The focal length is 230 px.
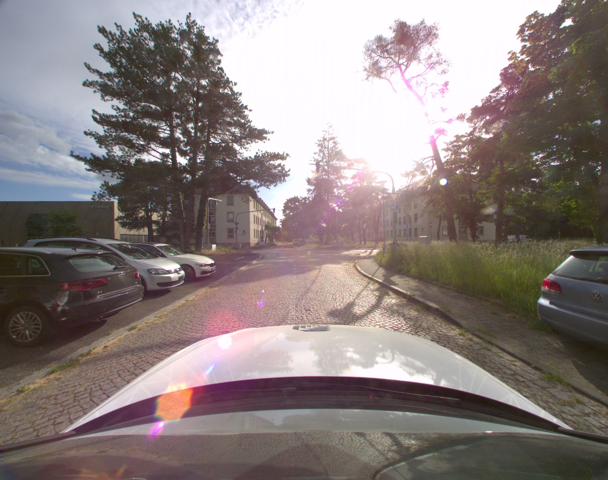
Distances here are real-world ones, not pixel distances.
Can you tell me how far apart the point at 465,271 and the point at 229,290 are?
23.5 ft

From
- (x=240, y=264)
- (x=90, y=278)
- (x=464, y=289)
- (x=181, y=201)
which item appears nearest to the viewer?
(x=90, y=278)

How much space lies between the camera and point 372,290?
7.12m

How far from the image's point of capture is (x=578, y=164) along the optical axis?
16.8 meters

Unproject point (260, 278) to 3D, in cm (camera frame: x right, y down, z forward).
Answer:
(-195, 159, 931)

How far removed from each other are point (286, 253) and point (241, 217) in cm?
2638

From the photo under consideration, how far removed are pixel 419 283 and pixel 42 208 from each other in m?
71.7

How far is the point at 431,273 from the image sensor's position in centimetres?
765

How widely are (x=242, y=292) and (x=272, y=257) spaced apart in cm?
1454

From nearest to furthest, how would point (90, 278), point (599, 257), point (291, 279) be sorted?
1. point (599, 257)
2. point (90, 278)
3. point (291, 279)

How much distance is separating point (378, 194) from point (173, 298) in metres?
35.0

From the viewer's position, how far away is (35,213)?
47461 millimetres

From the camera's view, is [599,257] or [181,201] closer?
[599,257]

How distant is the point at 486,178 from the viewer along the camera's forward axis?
23772mm

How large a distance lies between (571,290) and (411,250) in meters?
6.91

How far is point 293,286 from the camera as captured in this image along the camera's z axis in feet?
24.5

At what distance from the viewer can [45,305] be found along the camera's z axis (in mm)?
3451

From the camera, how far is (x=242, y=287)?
756cm

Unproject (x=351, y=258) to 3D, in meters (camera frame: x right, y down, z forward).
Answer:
(3.68, 1.64, 19.34)

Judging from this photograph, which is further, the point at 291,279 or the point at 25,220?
the point at 25,220

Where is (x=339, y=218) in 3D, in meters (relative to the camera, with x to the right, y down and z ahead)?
(5.76, -3.69, 41.64)

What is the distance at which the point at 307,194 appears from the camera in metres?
46.2

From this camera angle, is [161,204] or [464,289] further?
[161,204]
